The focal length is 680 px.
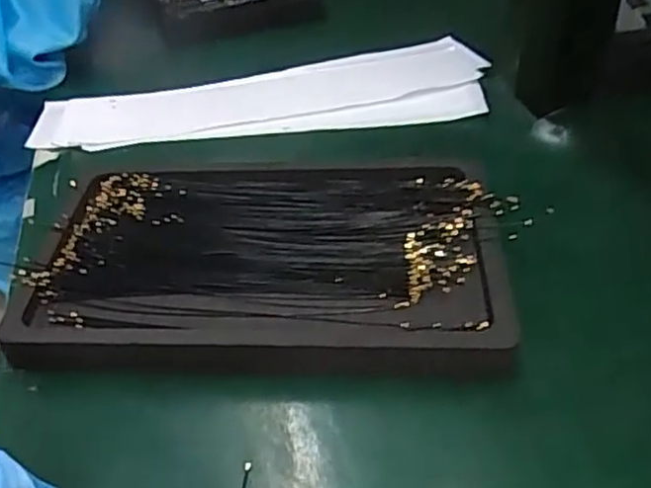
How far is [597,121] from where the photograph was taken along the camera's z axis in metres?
0.477

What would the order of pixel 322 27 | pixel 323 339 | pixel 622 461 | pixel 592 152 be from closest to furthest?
pixel 622 461 < pixel 323 339 < pixel 592 152 < pixel 322 27

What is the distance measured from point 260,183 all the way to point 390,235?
9.3 cm

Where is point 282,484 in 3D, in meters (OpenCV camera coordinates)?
(-0.018, 0.099, 0.277)

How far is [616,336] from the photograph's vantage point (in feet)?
1.104

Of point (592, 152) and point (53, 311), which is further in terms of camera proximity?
point (592, 152)

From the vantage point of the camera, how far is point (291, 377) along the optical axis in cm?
31.4

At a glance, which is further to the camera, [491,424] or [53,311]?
[53,311]

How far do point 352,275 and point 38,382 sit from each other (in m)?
0.167

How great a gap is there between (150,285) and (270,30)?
1.218ft

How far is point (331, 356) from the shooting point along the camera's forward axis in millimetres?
308

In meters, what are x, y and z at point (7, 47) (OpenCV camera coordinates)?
(-0.274, -0.169, 0.576)

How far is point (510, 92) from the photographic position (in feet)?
1.643

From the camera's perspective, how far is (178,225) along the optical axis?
1.303 feet

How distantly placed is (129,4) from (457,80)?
32.8 cm

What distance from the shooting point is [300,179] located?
420mm

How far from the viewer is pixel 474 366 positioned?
0.994ft

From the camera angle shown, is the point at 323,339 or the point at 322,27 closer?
the point at 323,339

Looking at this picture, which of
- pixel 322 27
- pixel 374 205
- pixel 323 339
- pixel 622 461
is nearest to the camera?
pixel 622 461

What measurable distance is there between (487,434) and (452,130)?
9.64 inches

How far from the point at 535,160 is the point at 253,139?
0.192m

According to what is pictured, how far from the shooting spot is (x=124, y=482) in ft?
0.936

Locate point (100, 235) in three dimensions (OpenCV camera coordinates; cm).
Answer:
(-13.2, -0.5, 39.1)
